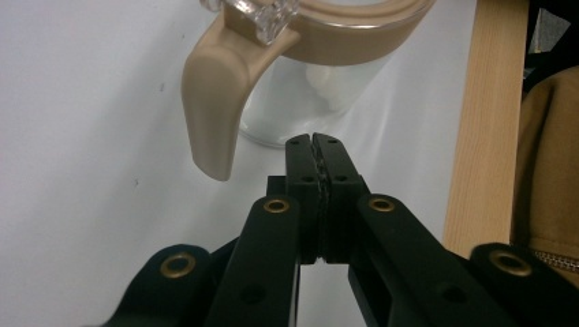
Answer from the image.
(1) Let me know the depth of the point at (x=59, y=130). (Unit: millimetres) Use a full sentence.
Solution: In this image, the depth of the point at (x=59, y=130) is roughly 142 mm.
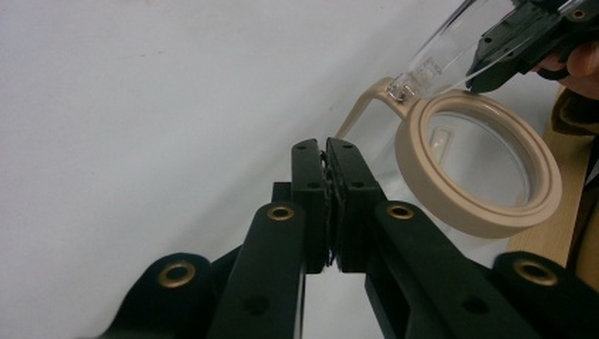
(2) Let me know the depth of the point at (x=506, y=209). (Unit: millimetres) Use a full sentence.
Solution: In this image, the depth of the point at (x=506, y=209) is roughly 135 mm.
